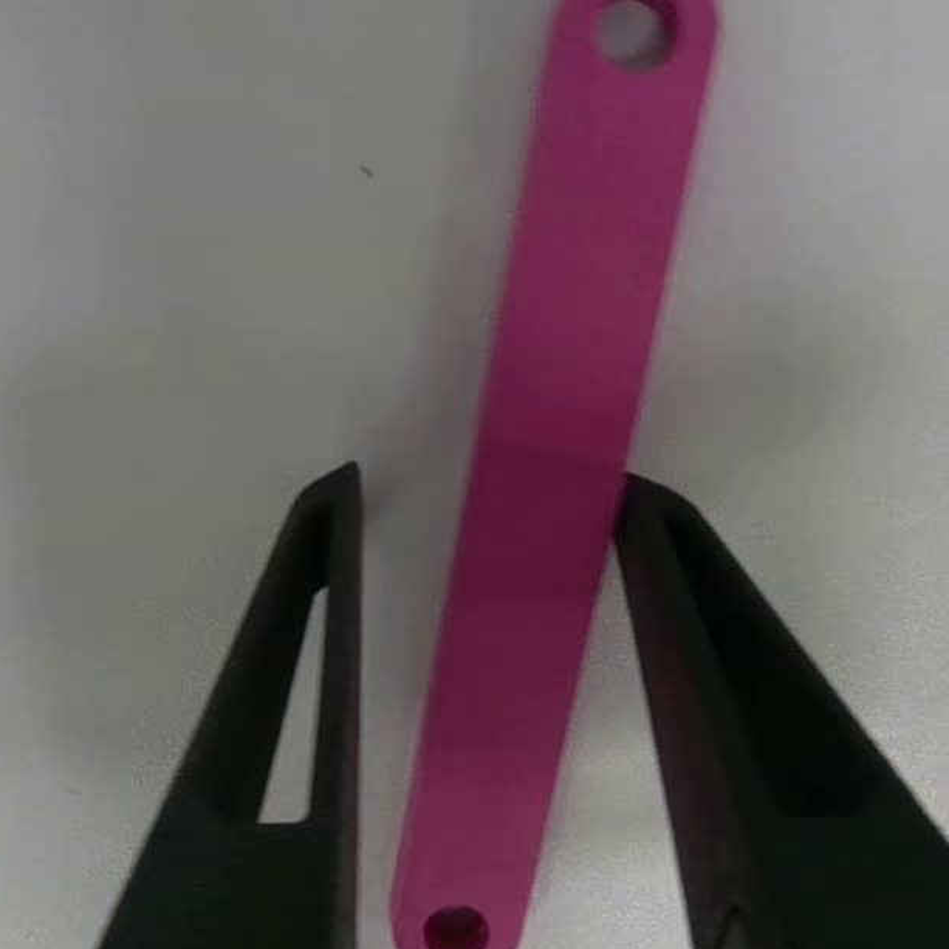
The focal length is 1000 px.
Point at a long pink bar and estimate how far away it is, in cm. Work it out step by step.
Pixel: (618, 113)
Edge pixels: (470, 470), (618, 499)
Apparent size = √((618 − 470)² + (499 − 470)²) = 151 px
True size ≈ 1.7 cm
Distance = focal length × true size / apparent size = 1000 × 1.7 / 151 = 11.3 cm
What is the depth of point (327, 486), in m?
0.119
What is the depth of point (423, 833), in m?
0.128
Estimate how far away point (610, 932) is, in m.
0.142
